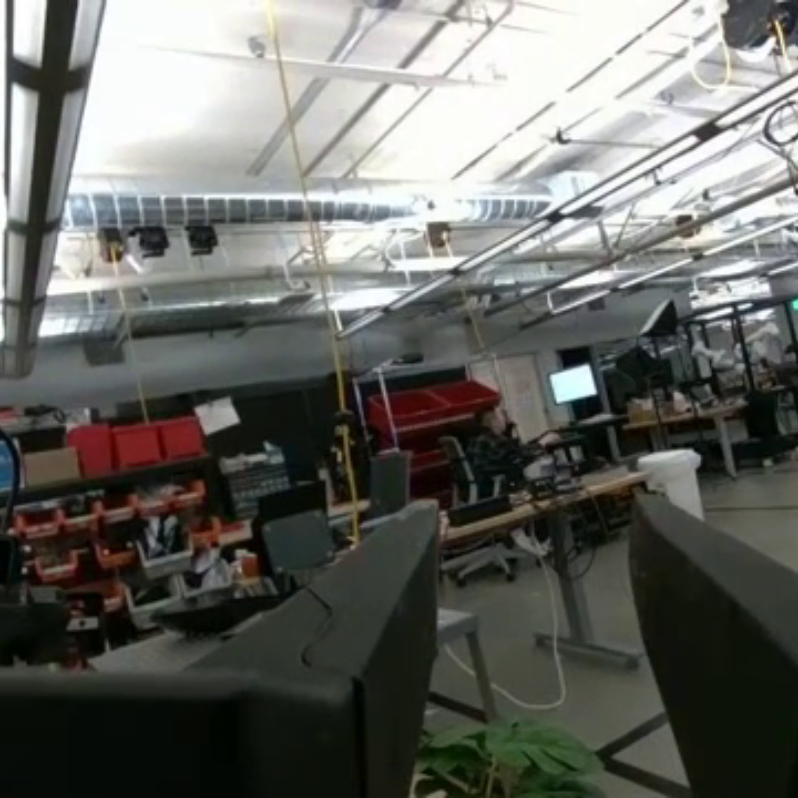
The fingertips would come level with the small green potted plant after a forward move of 6.9 inches.
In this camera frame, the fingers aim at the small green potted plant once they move down.
